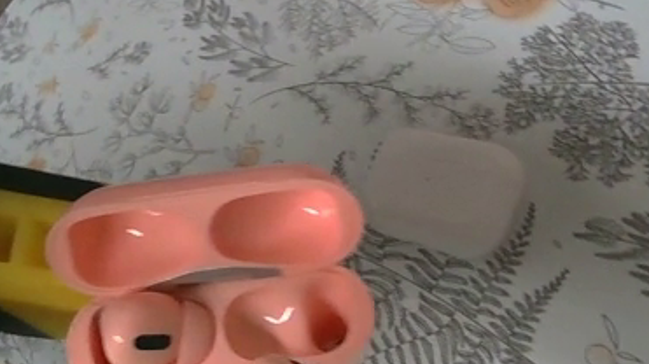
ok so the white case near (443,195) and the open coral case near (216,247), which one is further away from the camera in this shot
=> The white case.
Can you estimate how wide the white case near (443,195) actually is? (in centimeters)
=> 6.0 cm.
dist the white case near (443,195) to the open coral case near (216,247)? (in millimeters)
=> 140 mm.
